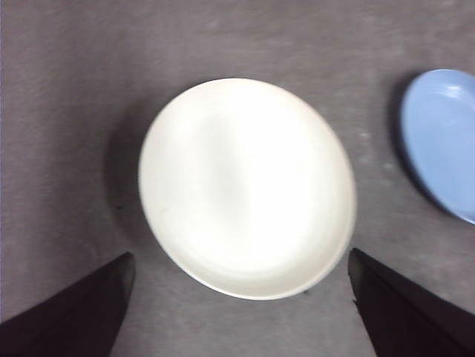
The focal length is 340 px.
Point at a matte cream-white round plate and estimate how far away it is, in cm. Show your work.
Location: (248, 187)
Edge pixels: (239, 78), (254, 299)
Size in pixels = sqrt((254 - 239)**2 + (299 - 78)**2) = 222 px
Real size ~ 20.1 cm
Distance = focal length * real size / size in pixels = 340 * 20.1 / 222 = 30.8 cm
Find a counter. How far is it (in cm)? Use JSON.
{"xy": [75, 89], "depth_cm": 30.0}
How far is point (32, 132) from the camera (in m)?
0.280
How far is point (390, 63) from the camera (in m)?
0.432
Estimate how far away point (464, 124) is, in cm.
43.5
